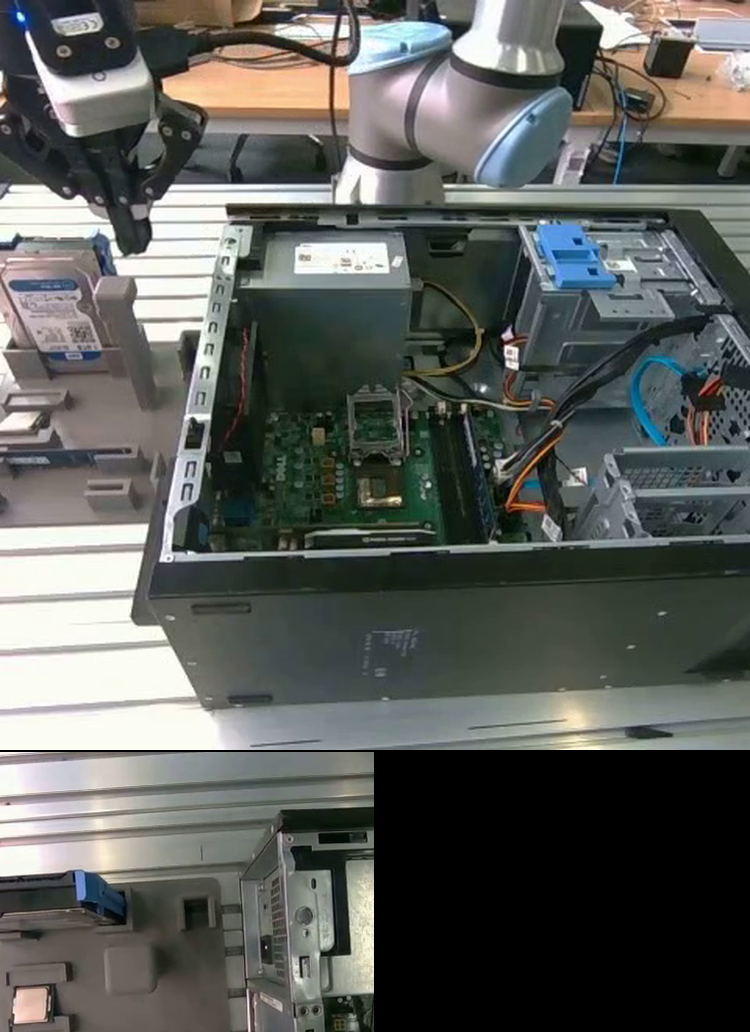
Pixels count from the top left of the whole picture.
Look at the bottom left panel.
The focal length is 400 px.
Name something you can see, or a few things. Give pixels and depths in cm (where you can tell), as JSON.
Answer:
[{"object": "disk", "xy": [28, 898], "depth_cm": 22.4}, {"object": "small square processor chip", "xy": [31, 1006], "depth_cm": 35.0}, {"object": "holder", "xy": [108, 926]}]

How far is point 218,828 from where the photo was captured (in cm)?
39.1

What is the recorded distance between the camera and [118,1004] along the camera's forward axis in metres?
0.359

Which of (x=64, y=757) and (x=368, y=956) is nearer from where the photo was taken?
(x=368, y=956)

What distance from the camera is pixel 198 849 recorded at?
388 millimetres

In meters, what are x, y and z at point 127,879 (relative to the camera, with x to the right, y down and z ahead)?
(-0.057, -0.012, 0.384)

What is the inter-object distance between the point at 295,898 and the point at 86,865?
9.28 inches

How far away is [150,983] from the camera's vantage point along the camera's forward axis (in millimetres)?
227

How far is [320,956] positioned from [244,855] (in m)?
0.193

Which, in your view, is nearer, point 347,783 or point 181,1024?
point 181,1024

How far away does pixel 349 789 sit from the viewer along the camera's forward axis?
0.396m

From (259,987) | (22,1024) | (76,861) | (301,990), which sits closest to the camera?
(301,990)

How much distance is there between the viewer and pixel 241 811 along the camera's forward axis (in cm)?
39.3

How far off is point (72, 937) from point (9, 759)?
0.609 ft

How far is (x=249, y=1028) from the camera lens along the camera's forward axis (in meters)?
0.349

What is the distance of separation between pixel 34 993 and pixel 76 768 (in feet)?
0.711

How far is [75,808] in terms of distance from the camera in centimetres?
39.4

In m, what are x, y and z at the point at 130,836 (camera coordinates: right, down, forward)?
(-0.054, -0.052, 0.390)
